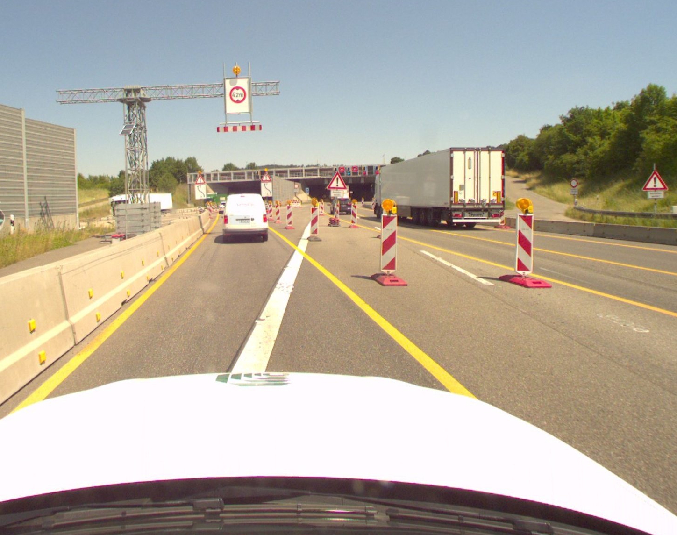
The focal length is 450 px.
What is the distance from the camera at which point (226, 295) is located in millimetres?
7420

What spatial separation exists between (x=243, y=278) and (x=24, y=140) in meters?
16.6

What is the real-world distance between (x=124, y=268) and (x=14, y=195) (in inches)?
616

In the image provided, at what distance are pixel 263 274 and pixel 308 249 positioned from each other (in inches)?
190

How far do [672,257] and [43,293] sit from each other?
14.8m

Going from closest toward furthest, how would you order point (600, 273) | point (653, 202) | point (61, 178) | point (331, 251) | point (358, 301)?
point (358, 301) → point (600, 273) → point (331, 251) → point (61, 178) → point (653, 202)

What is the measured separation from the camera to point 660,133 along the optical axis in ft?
154

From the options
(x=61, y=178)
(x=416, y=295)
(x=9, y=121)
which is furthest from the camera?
(x=61, y=178)

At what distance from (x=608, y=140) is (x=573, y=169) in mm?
5530

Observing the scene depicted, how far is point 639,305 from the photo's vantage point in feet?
25.0

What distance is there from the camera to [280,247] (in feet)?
47.7

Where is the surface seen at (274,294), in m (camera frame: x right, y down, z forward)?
(-1.10, 0.44, 7.39)

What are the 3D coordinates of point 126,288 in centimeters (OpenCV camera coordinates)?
(-341, 36, 684)

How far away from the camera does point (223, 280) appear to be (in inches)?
348

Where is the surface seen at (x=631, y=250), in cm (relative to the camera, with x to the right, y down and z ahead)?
(828, -65, 1543)

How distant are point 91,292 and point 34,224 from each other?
633 inches

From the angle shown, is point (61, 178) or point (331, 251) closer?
point (331, 251)

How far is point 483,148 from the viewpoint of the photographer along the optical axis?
22.6 meters

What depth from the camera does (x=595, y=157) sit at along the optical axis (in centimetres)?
6975

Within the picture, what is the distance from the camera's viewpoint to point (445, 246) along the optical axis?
50.7 ft

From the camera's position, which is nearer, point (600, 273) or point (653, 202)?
point (600, 273)

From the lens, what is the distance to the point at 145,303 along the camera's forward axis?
6730mm

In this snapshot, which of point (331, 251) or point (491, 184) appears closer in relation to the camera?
point (331, 251)
